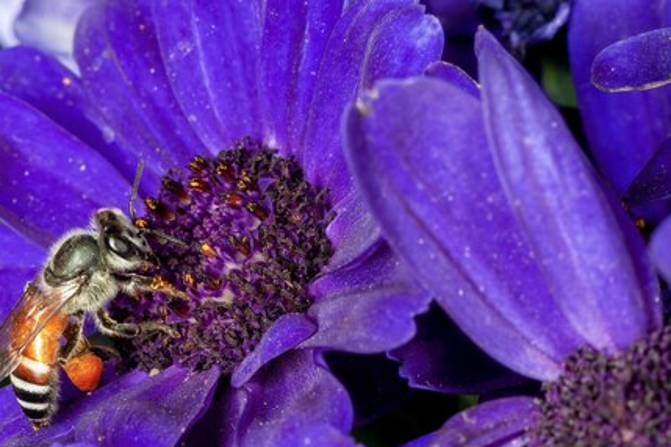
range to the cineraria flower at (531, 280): 9 cm.
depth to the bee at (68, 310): 10 cm.
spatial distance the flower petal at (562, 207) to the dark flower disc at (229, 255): 2 cm.
